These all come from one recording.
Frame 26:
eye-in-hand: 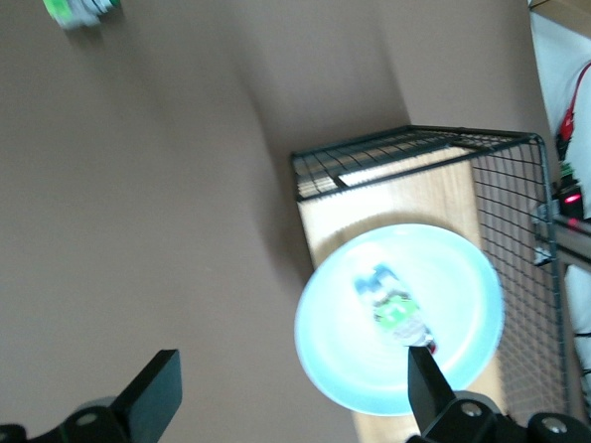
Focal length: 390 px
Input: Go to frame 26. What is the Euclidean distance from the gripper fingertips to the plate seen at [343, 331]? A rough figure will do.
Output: 0.19 meters
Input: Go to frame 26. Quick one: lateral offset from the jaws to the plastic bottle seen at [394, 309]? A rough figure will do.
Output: Right 0.07 meters
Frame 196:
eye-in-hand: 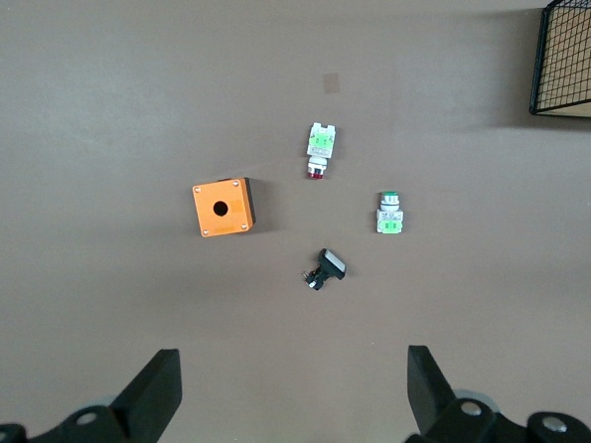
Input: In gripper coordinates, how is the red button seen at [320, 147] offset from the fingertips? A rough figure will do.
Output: Right 0.01 meters, then up 0.12 meters, then forward 0.43 meters
